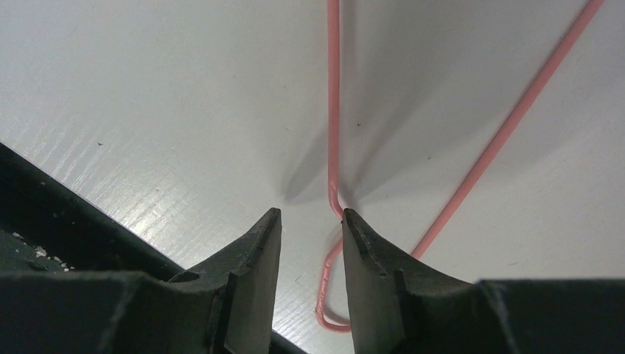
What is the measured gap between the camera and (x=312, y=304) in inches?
7.28

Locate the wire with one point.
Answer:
(333, 89)

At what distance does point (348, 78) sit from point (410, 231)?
0.084 meters

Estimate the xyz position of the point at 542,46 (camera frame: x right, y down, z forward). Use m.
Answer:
(0.093, -0.054, 0.129)

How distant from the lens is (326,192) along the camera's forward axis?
0.509 feet

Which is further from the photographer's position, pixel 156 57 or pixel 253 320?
pixel 156 57

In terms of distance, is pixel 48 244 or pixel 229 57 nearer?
pixel 229 57

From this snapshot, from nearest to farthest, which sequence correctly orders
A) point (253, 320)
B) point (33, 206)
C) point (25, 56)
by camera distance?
1. point (253, 320)
2. point (25, 56)
3. point (33, 206)

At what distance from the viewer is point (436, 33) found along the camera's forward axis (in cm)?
12.7

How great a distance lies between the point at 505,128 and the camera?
0.143m

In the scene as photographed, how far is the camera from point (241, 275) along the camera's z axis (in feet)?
0.241

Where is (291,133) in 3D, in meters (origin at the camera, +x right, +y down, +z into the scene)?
(-0.011, -0.020, 0.143)

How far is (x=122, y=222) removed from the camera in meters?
0.160

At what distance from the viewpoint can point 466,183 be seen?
0.154 meters

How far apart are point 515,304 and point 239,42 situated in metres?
0.127

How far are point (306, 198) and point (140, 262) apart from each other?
0.101 meters

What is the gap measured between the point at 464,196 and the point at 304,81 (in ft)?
0.314

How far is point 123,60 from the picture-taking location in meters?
0.129
